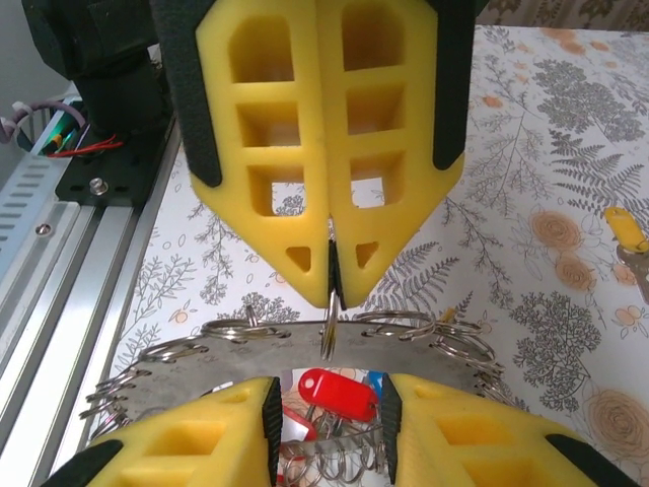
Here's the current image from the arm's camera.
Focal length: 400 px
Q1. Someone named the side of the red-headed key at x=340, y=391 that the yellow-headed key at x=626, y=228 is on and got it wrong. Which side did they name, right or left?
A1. Left

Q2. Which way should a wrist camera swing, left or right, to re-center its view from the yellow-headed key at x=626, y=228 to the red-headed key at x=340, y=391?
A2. Left

